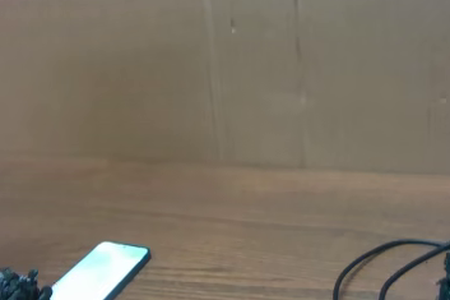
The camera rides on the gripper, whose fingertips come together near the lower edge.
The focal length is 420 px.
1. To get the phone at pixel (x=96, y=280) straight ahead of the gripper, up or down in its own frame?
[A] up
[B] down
[B]
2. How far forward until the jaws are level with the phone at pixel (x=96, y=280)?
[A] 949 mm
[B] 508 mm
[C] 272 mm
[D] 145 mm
[C]
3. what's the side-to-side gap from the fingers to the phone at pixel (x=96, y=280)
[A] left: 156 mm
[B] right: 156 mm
[A]
